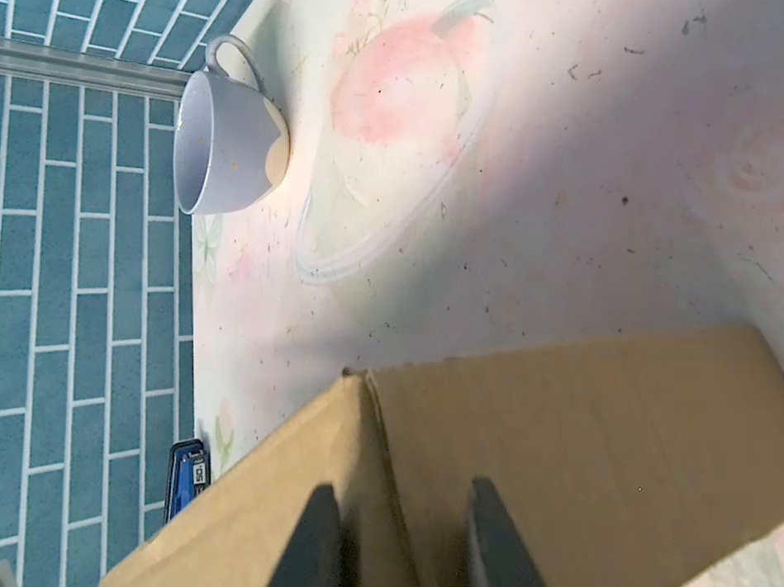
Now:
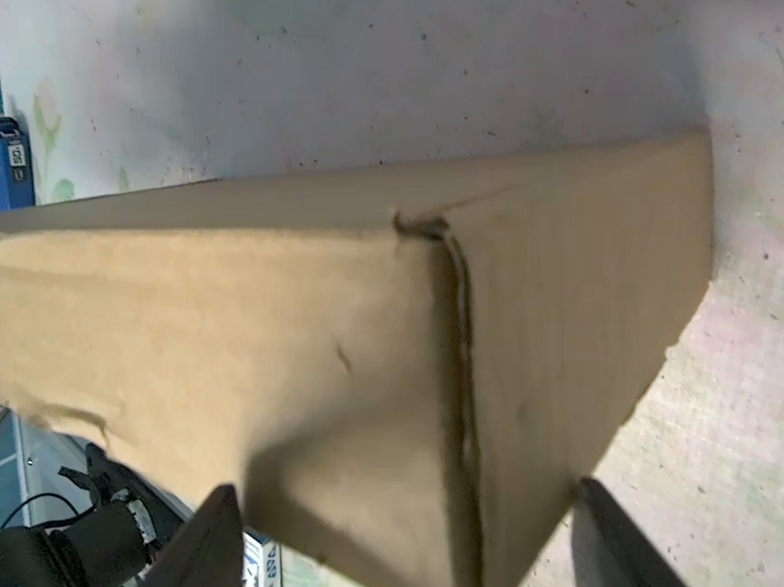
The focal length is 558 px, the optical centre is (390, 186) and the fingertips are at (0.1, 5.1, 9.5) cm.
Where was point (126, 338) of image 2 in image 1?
[216, 573]
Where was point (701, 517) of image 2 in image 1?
out of view
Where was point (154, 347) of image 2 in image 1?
[230, 567]
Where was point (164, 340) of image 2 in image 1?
[236, 555]
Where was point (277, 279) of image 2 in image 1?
[295, 450]
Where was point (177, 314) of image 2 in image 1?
[246, 524]
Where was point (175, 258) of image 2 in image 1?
[249, 474]
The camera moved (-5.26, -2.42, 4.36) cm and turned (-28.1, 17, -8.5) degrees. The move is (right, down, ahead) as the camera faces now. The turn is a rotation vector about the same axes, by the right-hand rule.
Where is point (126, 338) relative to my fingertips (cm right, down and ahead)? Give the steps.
In image 1: (216, 573)
Lens distortion: small, but non-square pixels can throw off triangulation
Depth by eye ~ 11.6 cm
Right of the camera ~ -5.5 cm
Down from the camera ~ 3.0 cm
From the fingertips = (right, down, depth) - fingertips = (-5.5, 3.0, 11.6) - (0.1, 5.1, 9.5) = (-5.6, -2.1, 2.1) cm
If I closed now, would that point be between the fingertips? no
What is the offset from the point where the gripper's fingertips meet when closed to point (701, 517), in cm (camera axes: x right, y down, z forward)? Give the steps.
In image 1: out of view, so can't triangulate
Depth by eye ~ 21.2 cm
Right of the camera ~ 11.8 cm
Down from the camera ~ 11.7 cm
From the fingertips = (right, down, depth) - fingertips = (11.8, 11.7, 21.2) - (0.1, 5.1, 9.5) = (11.7, 6.6, 11.7) cm
If I closed now, would that point be between the fingertips? no
